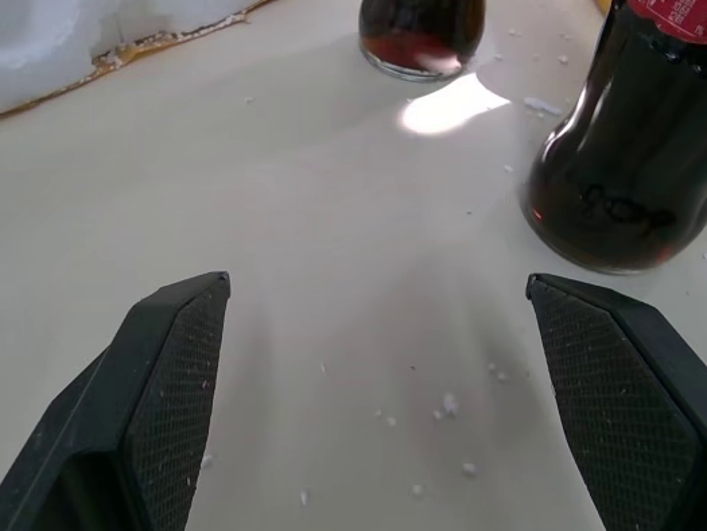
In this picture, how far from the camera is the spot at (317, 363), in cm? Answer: 15.0
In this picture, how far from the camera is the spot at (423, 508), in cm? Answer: 12.7
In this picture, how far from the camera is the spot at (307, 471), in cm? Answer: 13.0
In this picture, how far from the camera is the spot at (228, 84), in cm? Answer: 23.5
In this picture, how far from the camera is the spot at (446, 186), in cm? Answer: 20.2
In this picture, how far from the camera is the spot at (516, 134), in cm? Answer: 22.6
